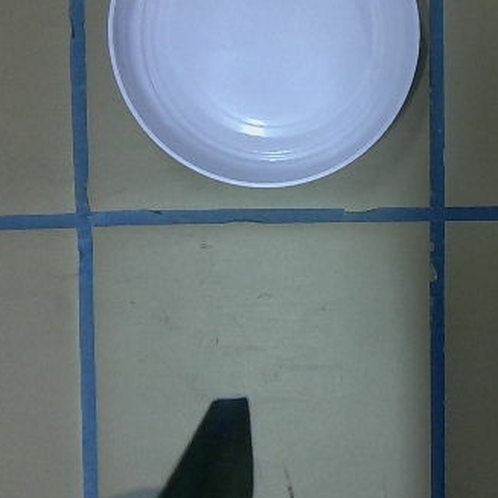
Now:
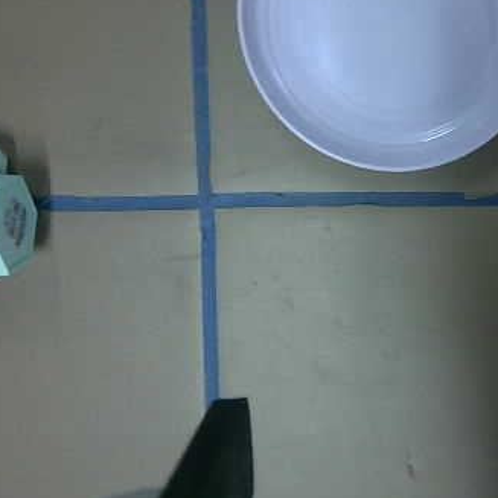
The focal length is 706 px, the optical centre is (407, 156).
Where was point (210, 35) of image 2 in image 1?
[88, 53]
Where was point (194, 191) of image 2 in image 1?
[71, 209]
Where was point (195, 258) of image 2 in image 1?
[73, 276]
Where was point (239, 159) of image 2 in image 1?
[117, 176]
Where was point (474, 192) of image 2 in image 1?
[354, 208]
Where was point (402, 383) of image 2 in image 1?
[284, 403]
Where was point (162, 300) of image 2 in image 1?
[39, 320]
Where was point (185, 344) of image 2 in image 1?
[62, 365]
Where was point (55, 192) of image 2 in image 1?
out of view
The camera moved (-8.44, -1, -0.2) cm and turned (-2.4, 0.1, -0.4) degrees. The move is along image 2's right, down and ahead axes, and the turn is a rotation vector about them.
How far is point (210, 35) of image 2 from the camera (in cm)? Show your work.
Same point in image 1: (88, 53)
Lens distortion: small
With the camera's turn undone = (88, 53) rotated by (2.4, -0.1, 0.4) degrees = (85, 20)
Parallax in x = 85 - 210 = -125 px
Pixels from centre = 85 - 407 = -322 px
Depth = (focal length * move right - pixels from centre * move ahead) / parallax = (706 * (-8.44) - (-322) * (-0.2)) / (-125) = (-5958.64 - 64.4) / (-125) = -6023.04 / (-125) = 48.2 cm
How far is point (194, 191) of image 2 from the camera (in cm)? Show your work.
Same point in image 1: (71, 209)
Lens distortion: small
With the camera's turn undone = (71, 209) rotated by (2.4, -0.1, 0.4) degrees = (70, 177)
Parallax in x = 70 - 194 = -124 px
Pixels from centre = 70 - 407 = -337 px
Depth = (focal length * move right - pixels from centre * move ahead) / parallax = (706 * (-8.44) - (-337) * (-0.2)) / (-124) = (-5958.64 - 67.4) / (-124) = -6026.04 / (-124) = 48.6 cm
